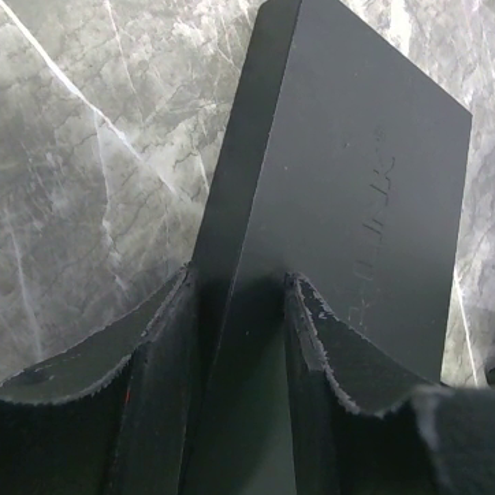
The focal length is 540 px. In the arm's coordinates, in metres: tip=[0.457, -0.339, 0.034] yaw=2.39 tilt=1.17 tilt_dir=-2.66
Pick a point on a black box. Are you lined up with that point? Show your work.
Black box: pixel (338, 186)
Where the gripper would land, going straight down: (240, 281)
Error right in the image: about 0.034 m
Error up in the image: about 0.031 m
Image right, in the arm's axes = (cos(yaw), sin(yaw)) = (cos(2.39), sin(2.39)) = (-0.731, 0.683)
Image up, in the arm's axes = (-sin(yaw), cos(yaw)) = (-0.683, -0.731)
Move = error right * image right + error up * image up = 0.034 * (-0.731, 0.683) + 0.031 * (-0.683, -0.731) = (-0.046, 0.001) m
New position = tip + move = (0.457, -0.339) + (-0.046, 0.001) = (0.411, -0.338) m
Distance to move = sqrt((-0.046)^2 + 0.001^2) = 0.046 m
Lined up (within 0.02 m)? 0.046 >= 0.02, so no
